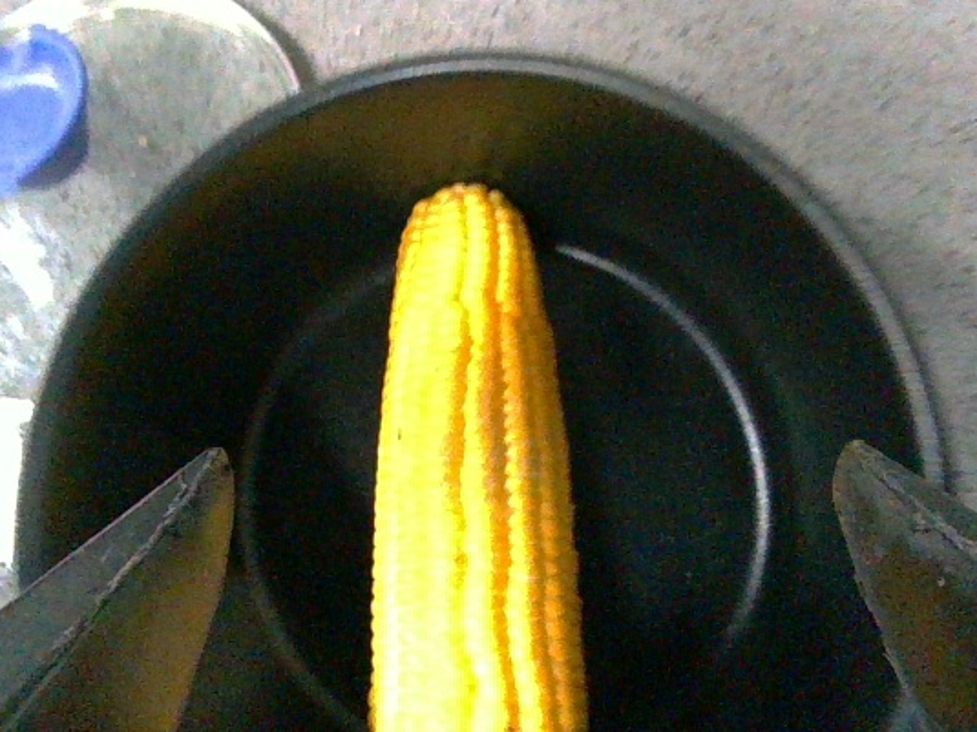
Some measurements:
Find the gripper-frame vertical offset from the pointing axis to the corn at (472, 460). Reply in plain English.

It's 4.2 centimeters down.

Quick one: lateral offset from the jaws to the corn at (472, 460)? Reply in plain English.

Should be 0.8 centimeters to the left.

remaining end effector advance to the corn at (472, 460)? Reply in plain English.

Approx. 4.6 centimeters.

